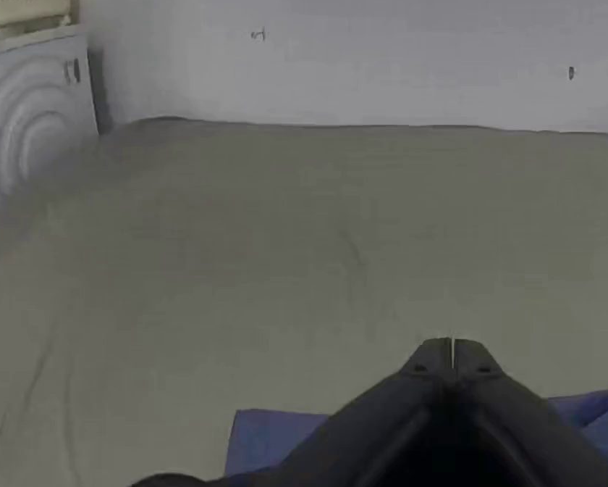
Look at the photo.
Let me check the distance from point (404, 13) to point (424, 335). Use cm.
approx. 97.9 centimetres

What is the direct line distance between point (418, 440) and point (588, 100) (cm)?
approx. 133.8 centimetres

Can you measure point (583, 372) to point (433, 367) (cm)?
approx. 34.2 centimetres

Please report the distance between the lens and point (418, 440). Use cm.
approx. 7.8 centimetres

how far behind point (583, 372), depth-wise, is point (588, 100) (cm)?
approx. 67.3 centimetres

Work out how far point (404, 13) is from the camera's viewpoint. Use cm.
approx. 102.4 centimetres

